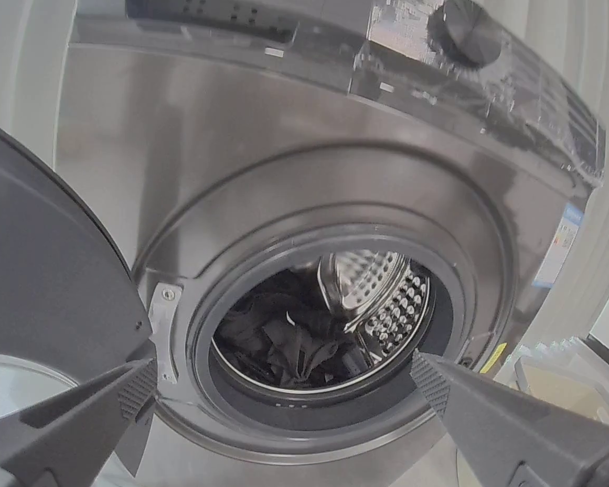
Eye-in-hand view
(1) Which object lies further away from the lens, the spot at [510, 199] or the spot at [271, 439]?
Solution: I'd go with the spot at [271, 439].
(2) Let me know how far beyond the spot at [77, 249] the spot at [282, 473] sits along the viewing direction.
Solution: About 10.9 in further away.
(3) Range to the spot at [189, 444]?
Solution: The depth is 12.4 in.
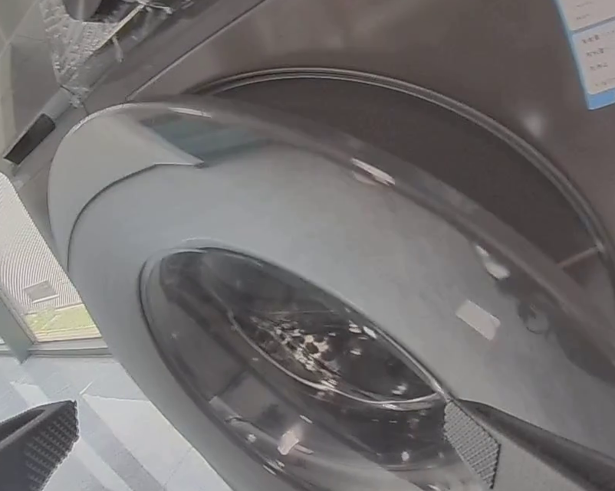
(4) Which object lies further away from the lens, the spot at [54, 299] or the spot at [573, 5]?
Solution: I'd go with the spot at [54, 299].
(5) Let me know how far beyond the spot at [269, 20] the spot at [91, 418] sits along the viewing direction.
Solution: About 41.6 in further away.
(6) Range to the spot at [126, 13]?
Solution: The depth is 8.1 in.
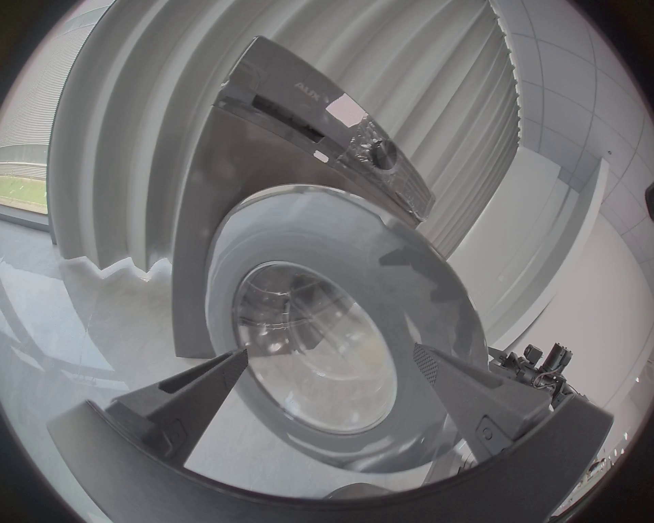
(7) Which object lies further away from the lens, the spot at [445, 224] or the spot at [190, 331]?
Solution: I'd go with the spot at [445, 224].
(8) Let me know how far beyond the spot at [284, 123] the spot at [472, 219] sits along the viewing direction.
Solution: About 63.9 in further away.
(9) Range to the spot at [442, 169]?
Solution: The depth is 40.1 in.
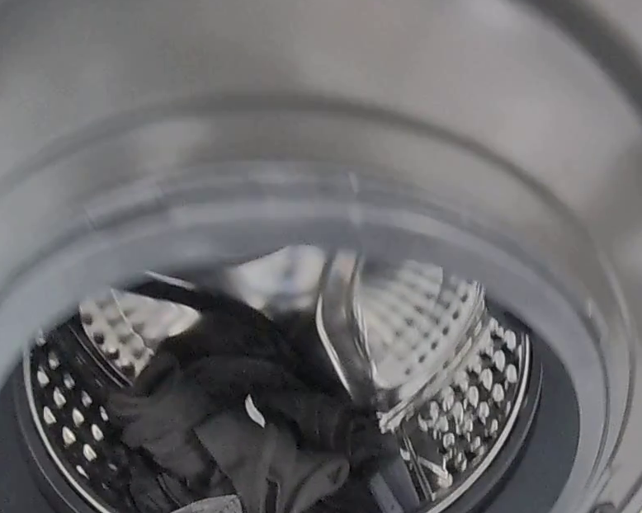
(10) Which object lies further away from the lens, the spot at [534, 434] or the spot at [288, 7]?
Solution: I'd go with the spot at [534, 434].
(11) Range to the spot at [134, 63]?
Solution: The depth is 4.0 in.
